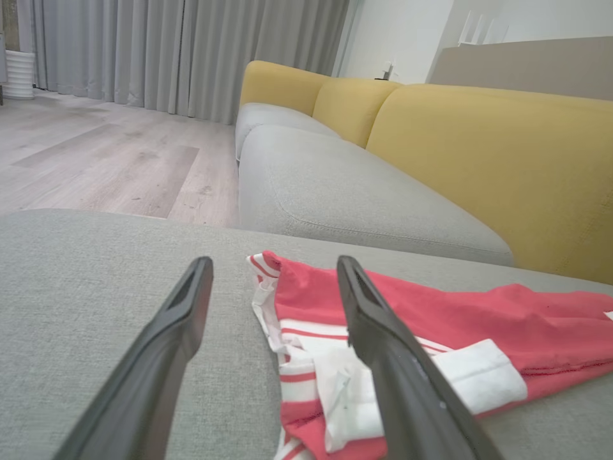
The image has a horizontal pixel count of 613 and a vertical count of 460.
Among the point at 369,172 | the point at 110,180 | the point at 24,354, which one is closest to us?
the point at 24,354

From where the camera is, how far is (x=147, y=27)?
2.86 meters

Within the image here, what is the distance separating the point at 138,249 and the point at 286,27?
355.0 cm

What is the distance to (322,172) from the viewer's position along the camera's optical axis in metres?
0.78

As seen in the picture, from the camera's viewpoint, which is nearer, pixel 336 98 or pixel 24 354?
pixel 24 354

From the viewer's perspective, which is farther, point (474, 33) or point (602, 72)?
point (474, 33)

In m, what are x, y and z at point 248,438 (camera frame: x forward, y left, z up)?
(0.149, 0.029, -0.106)

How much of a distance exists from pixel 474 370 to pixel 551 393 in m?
0.09

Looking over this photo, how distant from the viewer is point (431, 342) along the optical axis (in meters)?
0.25

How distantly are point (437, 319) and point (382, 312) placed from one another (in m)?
0.21

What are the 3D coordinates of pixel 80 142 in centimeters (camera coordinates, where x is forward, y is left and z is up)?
(164.9, 128.3, 50.2)

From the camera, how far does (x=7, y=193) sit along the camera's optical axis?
974mm

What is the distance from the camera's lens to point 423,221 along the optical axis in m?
0.66

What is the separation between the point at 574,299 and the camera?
353 mm

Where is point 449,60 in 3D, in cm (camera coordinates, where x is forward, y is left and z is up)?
(162.2, -69.9, 83.6)

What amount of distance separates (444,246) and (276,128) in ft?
3.11

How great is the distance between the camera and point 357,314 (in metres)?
0.08

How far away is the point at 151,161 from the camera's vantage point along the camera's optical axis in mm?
1653

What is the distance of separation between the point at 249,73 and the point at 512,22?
1778 millimetres

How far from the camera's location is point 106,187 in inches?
48.27

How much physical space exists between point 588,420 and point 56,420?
1.085 feet

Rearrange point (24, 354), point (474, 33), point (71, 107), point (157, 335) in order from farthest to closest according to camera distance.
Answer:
1. point (71, 107)
2. point (474, 33)
3. point (24, 354)
4. point (157, 335)

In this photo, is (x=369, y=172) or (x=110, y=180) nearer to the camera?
(x=369, y=172)
